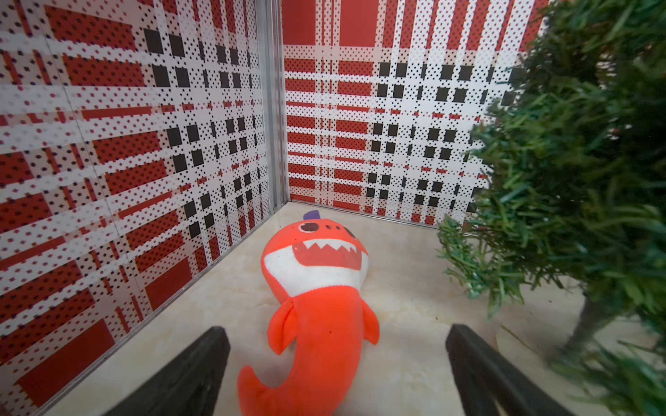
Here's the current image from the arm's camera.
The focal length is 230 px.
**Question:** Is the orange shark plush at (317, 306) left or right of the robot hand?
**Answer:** Easy: left.

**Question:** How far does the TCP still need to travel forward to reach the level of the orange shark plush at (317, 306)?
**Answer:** Around 4 inches to go.

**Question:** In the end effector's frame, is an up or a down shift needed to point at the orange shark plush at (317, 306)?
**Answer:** Shift down.

